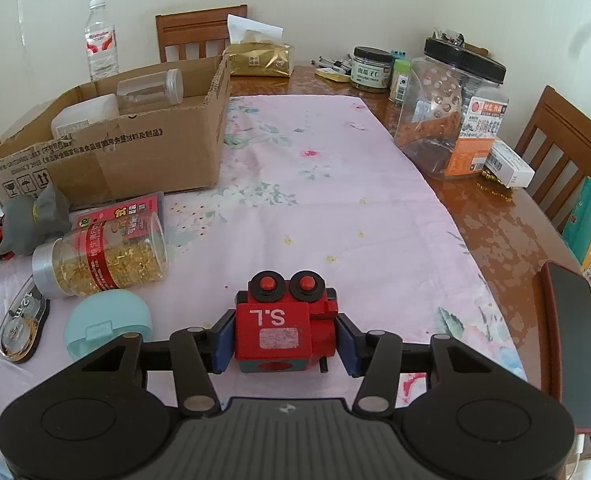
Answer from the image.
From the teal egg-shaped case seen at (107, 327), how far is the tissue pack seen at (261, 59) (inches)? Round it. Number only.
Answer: 20
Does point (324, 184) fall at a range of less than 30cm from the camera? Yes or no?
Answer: yes
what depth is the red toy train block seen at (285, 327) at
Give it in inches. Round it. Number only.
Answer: 5
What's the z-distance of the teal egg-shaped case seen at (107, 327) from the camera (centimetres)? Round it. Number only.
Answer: 13
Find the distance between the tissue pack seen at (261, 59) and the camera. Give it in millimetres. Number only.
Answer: 476
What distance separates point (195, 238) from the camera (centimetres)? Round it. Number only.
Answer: 21
